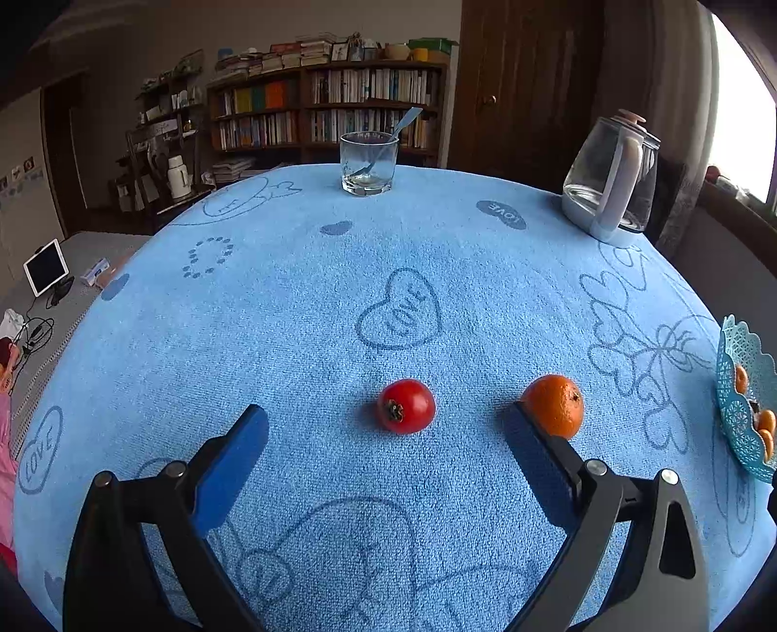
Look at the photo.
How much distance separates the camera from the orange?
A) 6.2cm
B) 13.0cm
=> B) 13.0cm
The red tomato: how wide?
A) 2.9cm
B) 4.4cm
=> A) 2.9cm
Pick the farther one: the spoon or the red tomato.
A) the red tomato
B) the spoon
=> B) the spoon
